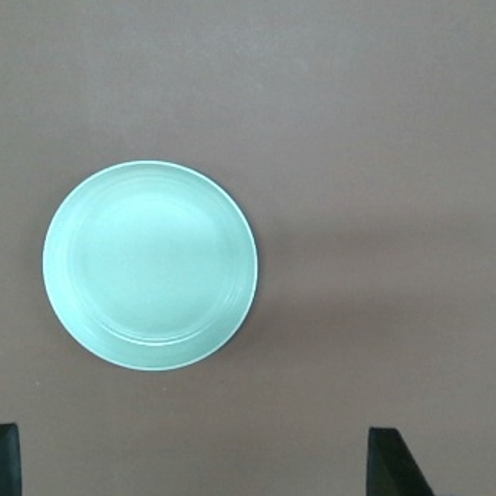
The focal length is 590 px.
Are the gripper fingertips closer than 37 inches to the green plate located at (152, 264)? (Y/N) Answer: Y
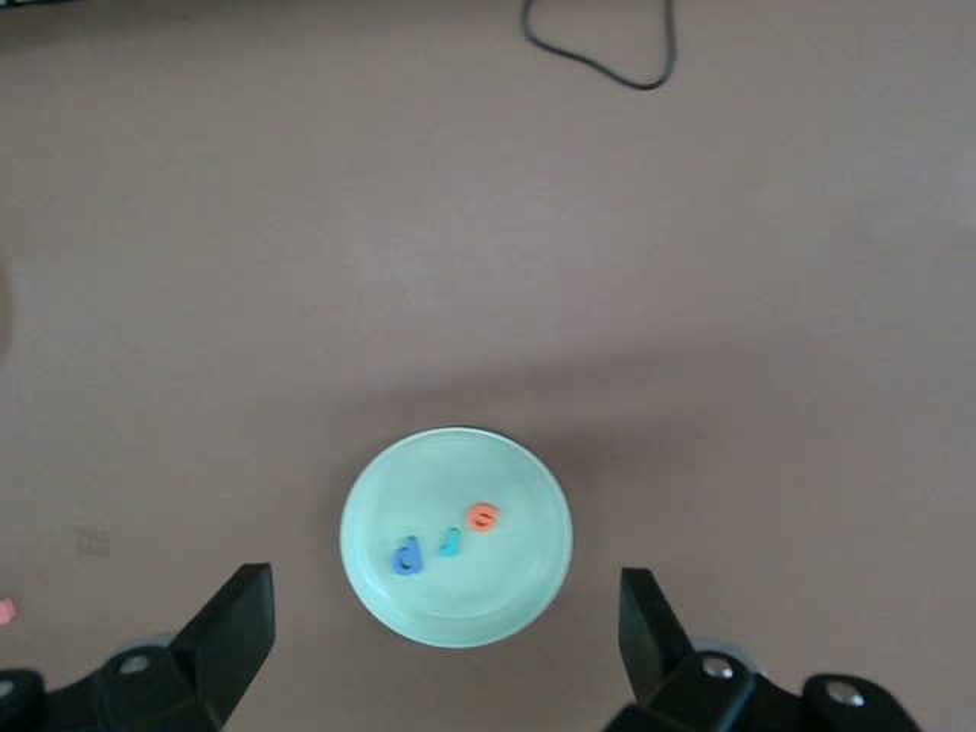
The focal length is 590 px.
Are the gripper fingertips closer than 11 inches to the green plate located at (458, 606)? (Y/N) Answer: N
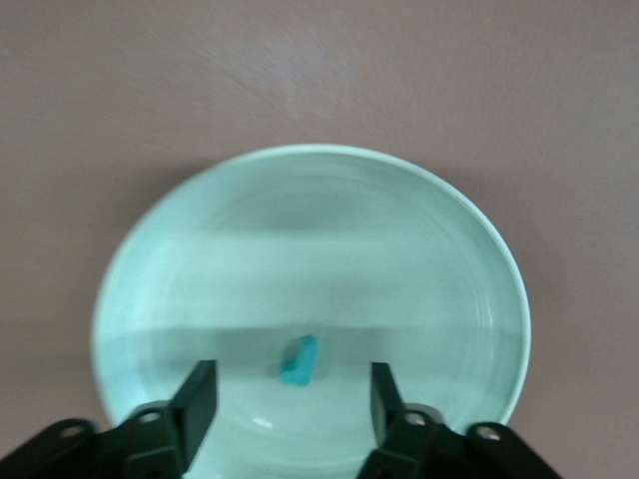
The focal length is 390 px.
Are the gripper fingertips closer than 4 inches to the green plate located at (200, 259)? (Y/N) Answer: Y
